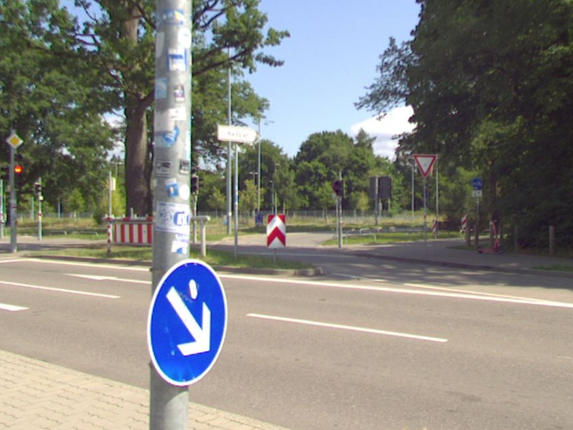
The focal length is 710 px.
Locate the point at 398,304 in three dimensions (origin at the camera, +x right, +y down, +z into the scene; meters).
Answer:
(1.75, 1.34, 11.04)

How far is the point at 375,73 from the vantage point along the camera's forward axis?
24609 millimetres

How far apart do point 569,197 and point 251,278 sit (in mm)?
12520

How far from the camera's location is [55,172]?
225ft

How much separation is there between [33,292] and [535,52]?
15.5 metres

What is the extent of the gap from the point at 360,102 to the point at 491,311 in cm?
1675

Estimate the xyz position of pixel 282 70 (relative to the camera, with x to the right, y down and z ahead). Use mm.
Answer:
(-175, -5983, 30144)

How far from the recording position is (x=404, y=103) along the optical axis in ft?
83.2

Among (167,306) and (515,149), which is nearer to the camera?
(167,306)

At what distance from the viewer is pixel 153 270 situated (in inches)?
711

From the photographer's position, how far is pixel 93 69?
1038 inches

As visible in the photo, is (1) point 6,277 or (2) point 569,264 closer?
(1) point 6,277

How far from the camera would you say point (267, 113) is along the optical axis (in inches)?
1968

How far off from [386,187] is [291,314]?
196ft

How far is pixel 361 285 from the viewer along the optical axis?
1371cm

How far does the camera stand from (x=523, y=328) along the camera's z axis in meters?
8.59

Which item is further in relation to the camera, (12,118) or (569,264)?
(12,118)

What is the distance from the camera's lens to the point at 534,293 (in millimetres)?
12380

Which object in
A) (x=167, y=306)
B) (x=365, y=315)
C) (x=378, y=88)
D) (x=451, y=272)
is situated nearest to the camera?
(x=365, y=315)

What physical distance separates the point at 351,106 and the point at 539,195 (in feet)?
23.8

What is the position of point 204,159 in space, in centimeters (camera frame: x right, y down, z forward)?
(-596, -393, 5200)

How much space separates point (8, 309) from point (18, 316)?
3.03ft

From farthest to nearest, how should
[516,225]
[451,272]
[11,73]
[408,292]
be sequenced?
1. [11,73]
2. [516,225]
3. [451,272]
4. [408,292]
